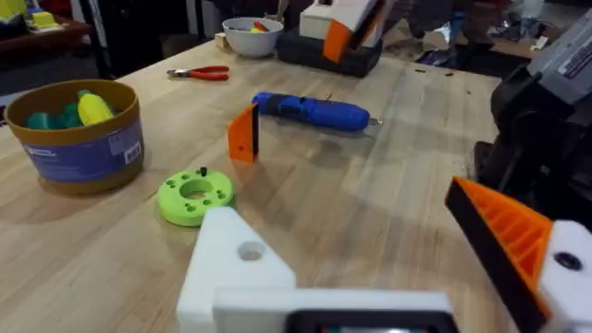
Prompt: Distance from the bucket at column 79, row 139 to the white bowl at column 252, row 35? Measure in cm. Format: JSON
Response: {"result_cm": 53.6}

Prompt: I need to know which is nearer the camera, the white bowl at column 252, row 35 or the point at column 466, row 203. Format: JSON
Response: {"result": "point at column 466, row 203"}

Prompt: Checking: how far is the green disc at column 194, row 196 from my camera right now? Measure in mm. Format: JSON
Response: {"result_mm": 416}

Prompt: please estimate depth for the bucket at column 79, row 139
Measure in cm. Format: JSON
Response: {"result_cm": 35.8}

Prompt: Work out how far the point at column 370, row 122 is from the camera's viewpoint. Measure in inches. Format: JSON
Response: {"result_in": 23.9}

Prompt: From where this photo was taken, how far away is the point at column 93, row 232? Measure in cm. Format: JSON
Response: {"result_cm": 36.7}

